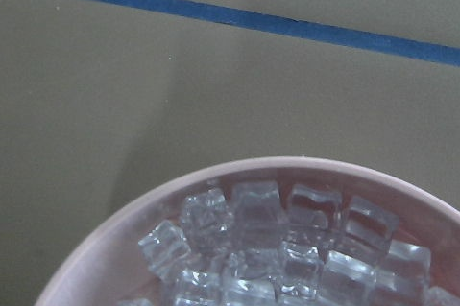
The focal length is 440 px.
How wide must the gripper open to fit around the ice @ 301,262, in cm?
The ice @ 301,262: about 1.7 centimetres.

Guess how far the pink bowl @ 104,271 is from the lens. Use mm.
It's 186 millimetres away.

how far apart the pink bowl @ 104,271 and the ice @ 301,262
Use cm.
Estimated: 8.5 centimetres.

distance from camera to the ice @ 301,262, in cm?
Looks like 20.0 centimetres.

